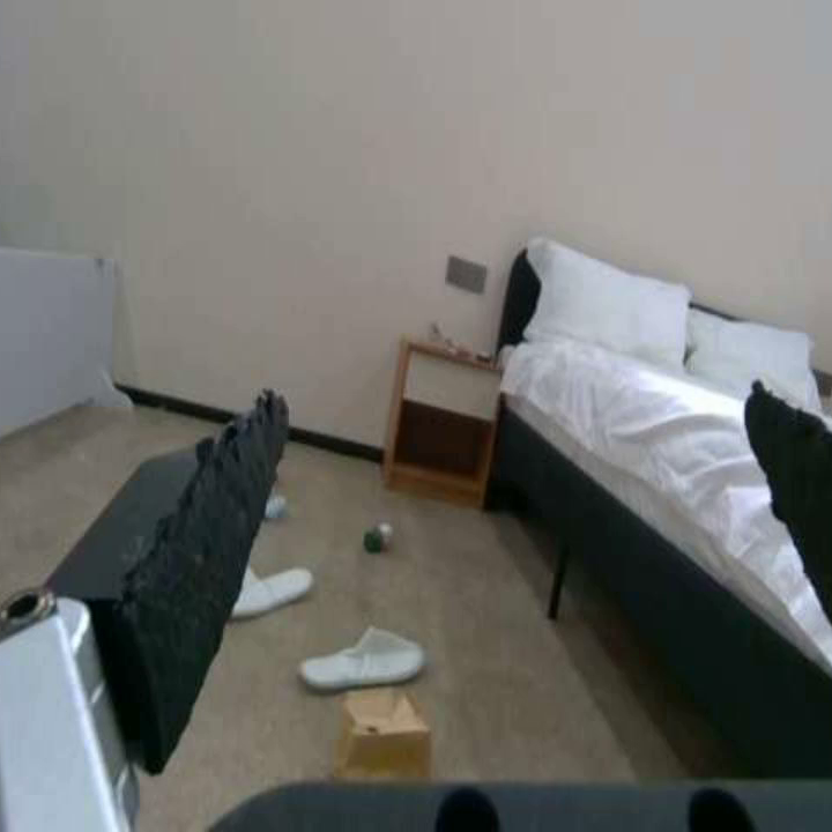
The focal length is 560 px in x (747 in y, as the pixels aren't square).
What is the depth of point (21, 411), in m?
1.650
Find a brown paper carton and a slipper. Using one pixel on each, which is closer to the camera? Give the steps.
Brown paper carton: at (386, 732), depth: about 85.8 cm
Slipper: at (381, 660), depth: about 112.5 cm
Comparison: 85.8 < 112.5
Closer to the camera: brown paper carton
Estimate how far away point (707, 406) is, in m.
1.091
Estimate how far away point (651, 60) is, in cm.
245.9
